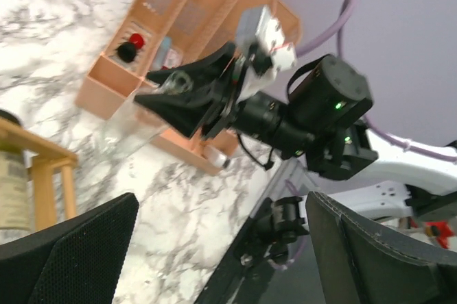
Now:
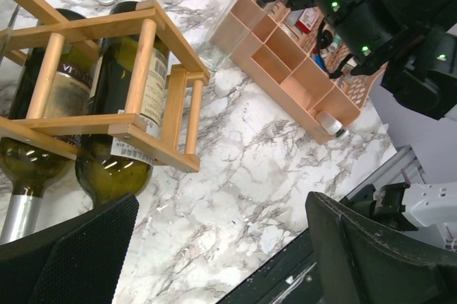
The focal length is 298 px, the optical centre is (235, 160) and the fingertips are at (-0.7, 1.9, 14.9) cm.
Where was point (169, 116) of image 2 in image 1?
[41, 210]
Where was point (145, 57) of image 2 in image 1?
out of view
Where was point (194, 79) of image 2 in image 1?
[60, 166]
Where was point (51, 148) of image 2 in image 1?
out of view
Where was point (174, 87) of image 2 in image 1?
[39, 180]
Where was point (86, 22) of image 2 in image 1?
out of view
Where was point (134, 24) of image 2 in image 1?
out of view
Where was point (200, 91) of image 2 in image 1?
[70, 175]
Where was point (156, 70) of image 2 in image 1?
[11, 174]
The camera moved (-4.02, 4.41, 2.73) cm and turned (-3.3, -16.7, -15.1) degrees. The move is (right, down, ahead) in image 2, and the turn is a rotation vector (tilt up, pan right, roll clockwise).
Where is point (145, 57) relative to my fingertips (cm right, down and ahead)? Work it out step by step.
Match in image 1: out of view, so can't triangulate
Depth by eye ≈ 25.5 cm
Right of the camera ≈ -7.7 cm
Down from the camera ≈ -9.0 cm
Offset = (right, down, depth) − fingertips = (-7.7, -9.0, 25.5) − (-0.7, 1.9, 14.9) = (-7.0, -10.9, 10.6) cm
Is that point where the fingertips would close? no
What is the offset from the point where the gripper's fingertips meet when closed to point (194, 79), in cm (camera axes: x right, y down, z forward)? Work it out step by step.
Match in image 1: (60, 166)
Lens distortion: small
With the camera's turn undone = (60, 166) rotated by (3.3, 16.7, 15.1) degrees = (167, 119)
Disparity in y = 119 − 79 = 40 px
Pixels from centre = 119 − 160 = -41 px
Depth = (focal length × move down − pixels from centre × move ahead) / disparity = (298 × 4.41 − (-41) × 2.73) / 40 = (1314.18 − (-111.93)) / 40 = 1426.11 / 40 = 35.7 cm
Right of the camera = (x − centre x) × depth / focal length = (194 − 235) × 35.7 / 298 = -4.9 cm
Down from the camera = (y − centre y) × depth / focal length = (79 − 160) × 35.7 / 298 = -9.7 cm
Offset = (right, down, depth) − fingertips = (-4.9, -9.7, 35.7) − (-0.7, 1.9, 14.9) = (-4.2, -11.6, 20.8) cm
Is that point where the fingertips would close? no
